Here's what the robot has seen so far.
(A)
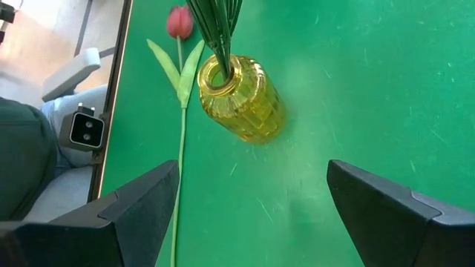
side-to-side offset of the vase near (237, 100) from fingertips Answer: left: 0.9 cm
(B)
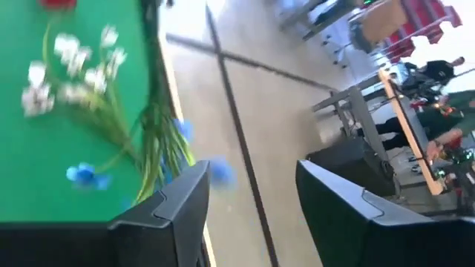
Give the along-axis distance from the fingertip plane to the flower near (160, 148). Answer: 30.1 cm
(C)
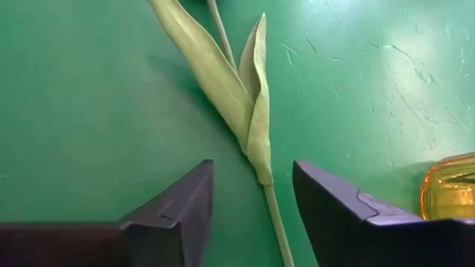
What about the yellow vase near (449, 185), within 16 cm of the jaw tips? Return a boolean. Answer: true
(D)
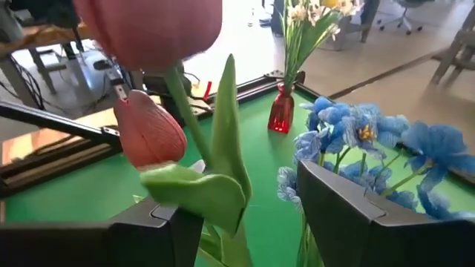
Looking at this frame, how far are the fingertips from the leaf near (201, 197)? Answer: 4.1 cm
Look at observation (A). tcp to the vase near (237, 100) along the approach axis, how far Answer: 8.5 cm
